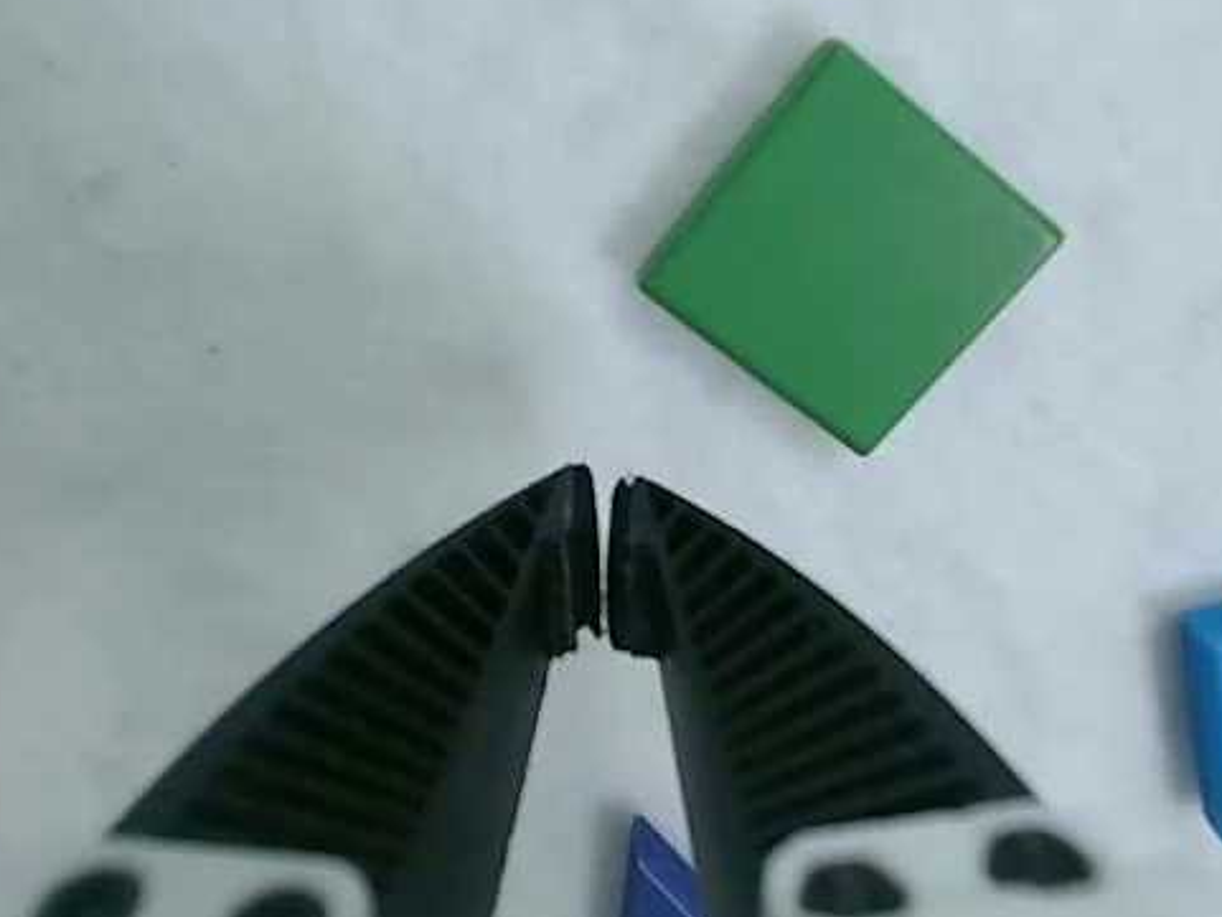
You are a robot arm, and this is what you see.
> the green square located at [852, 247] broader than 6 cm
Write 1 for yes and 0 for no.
0
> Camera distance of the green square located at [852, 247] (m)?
0.136 m
